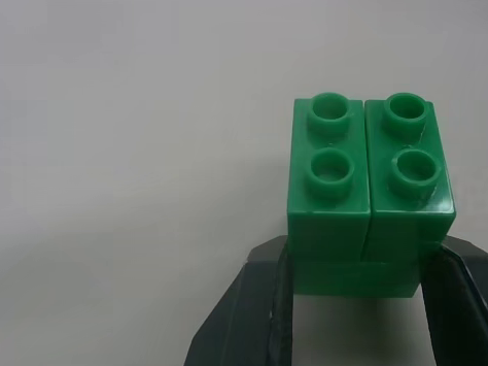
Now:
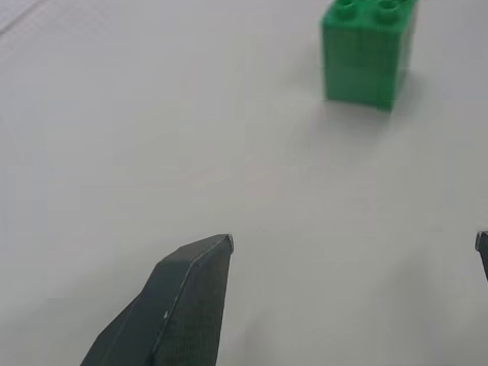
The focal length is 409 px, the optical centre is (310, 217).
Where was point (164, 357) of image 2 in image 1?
on the gripper
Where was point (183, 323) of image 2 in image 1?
on the gripper
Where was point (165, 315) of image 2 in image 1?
on the gripper
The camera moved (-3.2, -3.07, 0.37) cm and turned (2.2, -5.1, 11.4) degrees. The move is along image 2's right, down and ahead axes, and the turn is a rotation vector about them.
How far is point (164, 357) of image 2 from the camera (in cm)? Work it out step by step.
Same point in image 1: it moves with the camera, so can't triangulate
Depth ≈ 6.0 cm
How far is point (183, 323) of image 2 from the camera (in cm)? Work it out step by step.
Same point in image 1: it moves with the camera, so can't triangulate
Depth ≈ 6.8 cm
